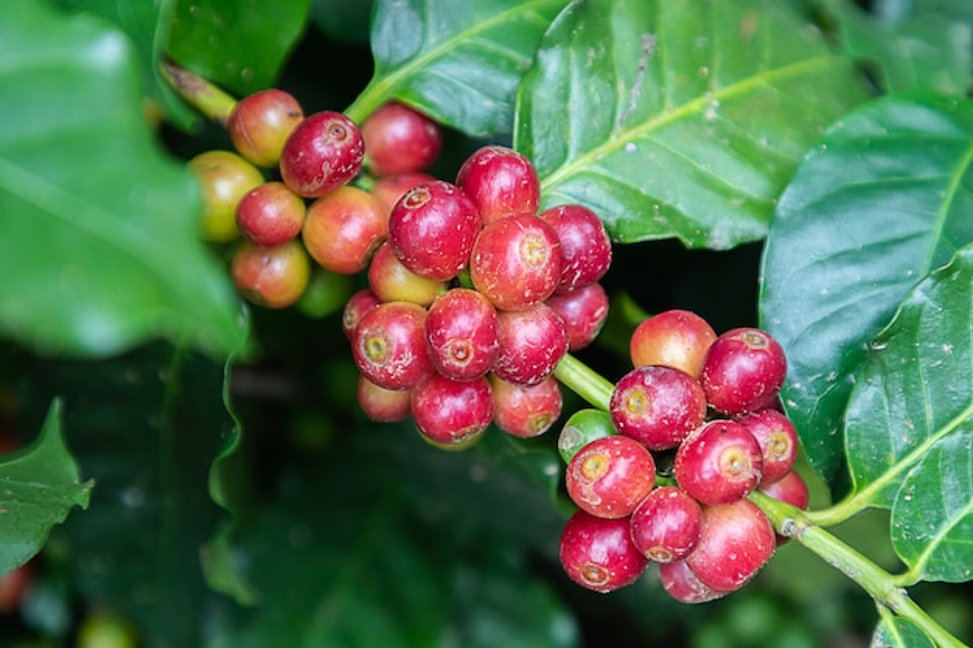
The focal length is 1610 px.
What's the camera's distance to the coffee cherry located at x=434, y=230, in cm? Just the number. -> 24.5
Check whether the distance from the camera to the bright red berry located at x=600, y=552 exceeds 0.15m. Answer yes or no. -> yes
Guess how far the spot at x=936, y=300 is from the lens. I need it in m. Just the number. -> 0.261
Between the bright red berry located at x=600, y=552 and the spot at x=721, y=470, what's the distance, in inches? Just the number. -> 0.9
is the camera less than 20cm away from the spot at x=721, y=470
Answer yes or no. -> no
